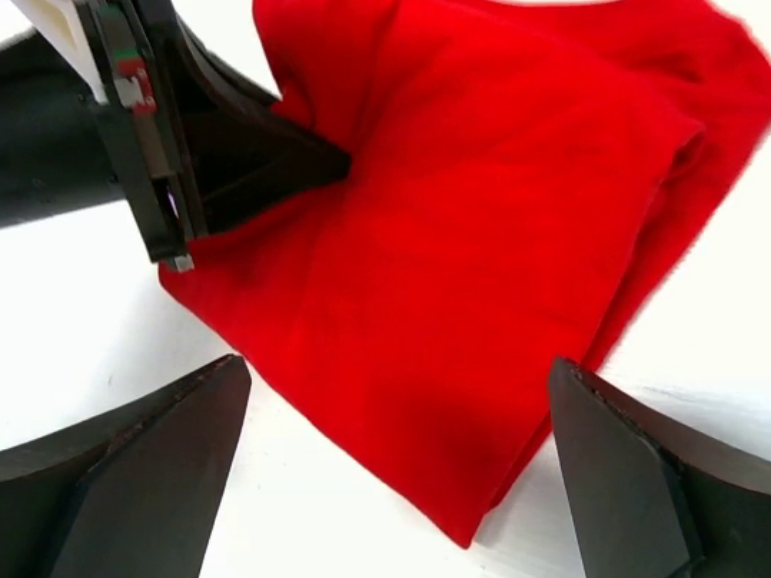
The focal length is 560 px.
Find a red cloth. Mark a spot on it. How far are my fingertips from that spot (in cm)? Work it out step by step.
Where the fingertips would meet: at (397, 371), depth ≈ 14.9 cm
Red cloth: at (545, 150), depth ≈ 24.0 cm
Ahead = object depth − fingertip depth = 24.0 − 14.9 = 9.1 cm
Right of the fingertips ≈ 6.0 cm
Down from the fingertips ≈ -8.4 cm
Distance = √(ahead² + right² + down²) = √(9.1² + 6.0² + (-8.4)²) = 13.8 cm
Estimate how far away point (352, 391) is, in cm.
26.7
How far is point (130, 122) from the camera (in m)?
0.18
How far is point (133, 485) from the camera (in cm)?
9.1
